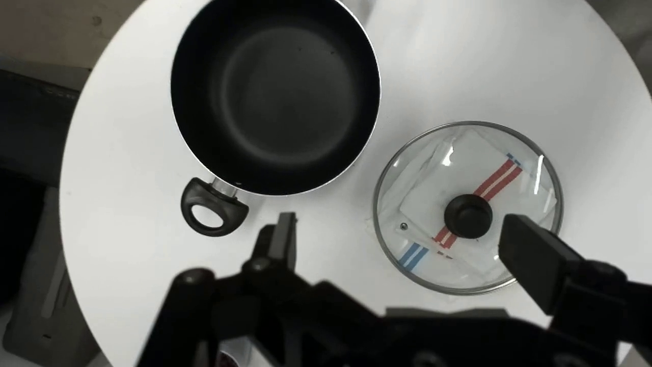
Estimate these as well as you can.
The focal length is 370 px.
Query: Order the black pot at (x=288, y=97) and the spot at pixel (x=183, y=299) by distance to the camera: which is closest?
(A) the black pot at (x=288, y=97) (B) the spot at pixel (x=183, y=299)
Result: B
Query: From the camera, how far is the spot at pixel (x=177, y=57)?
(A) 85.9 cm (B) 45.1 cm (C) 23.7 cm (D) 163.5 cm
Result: B
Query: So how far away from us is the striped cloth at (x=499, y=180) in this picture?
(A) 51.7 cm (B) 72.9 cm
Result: A
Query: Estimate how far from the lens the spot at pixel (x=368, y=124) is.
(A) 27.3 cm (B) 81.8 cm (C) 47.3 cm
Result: C
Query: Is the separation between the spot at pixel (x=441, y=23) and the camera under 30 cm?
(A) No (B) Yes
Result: A
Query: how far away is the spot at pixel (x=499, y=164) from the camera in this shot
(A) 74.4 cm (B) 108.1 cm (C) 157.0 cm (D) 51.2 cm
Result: D
